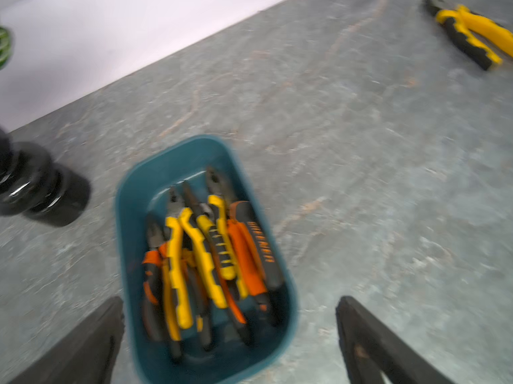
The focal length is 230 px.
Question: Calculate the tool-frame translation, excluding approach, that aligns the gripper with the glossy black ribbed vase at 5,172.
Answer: Left: 27.2 cm, down: 2.7 cm

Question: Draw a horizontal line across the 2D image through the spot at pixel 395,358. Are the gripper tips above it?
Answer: Yes

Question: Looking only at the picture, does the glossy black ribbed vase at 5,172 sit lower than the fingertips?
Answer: No

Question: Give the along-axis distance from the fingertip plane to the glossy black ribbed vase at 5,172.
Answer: 19.2 cm

